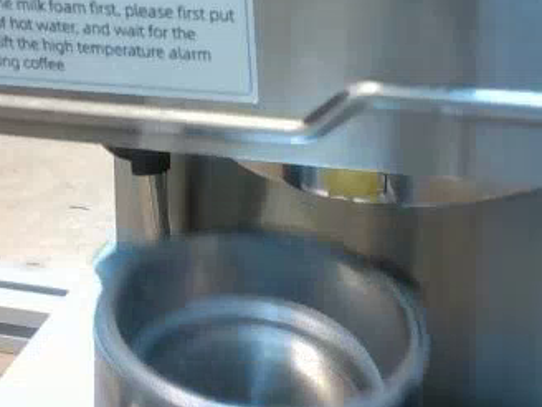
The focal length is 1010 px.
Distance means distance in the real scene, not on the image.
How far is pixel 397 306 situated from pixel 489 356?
0.135m

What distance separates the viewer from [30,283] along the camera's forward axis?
493 mm

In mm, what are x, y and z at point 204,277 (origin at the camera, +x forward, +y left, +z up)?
(208, 14, -15)

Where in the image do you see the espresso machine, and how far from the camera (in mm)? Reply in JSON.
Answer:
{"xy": [370, 53], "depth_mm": 160}

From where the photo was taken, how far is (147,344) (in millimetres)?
198

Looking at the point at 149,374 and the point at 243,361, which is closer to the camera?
the point at 149,374

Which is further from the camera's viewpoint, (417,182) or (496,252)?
(496,252)

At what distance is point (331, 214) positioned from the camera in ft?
1.012

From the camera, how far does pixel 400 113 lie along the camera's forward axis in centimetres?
16.3

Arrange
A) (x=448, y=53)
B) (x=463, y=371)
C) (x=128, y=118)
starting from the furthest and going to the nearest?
(x=463, y=371) → (x=128, y=118) → (x=448, y=53)

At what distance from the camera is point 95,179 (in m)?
0.648

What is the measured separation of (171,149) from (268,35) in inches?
1.14

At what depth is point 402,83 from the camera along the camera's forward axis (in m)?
0.161

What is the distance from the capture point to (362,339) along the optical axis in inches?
7.94

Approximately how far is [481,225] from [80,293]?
211 millimetres

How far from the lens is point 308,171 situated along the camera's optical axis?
186mm

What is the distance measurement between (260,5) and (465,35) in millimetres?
32

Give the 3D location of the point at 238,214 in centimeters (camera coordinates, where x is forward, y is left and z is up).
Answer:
(31.6, 1.0, -0.3)
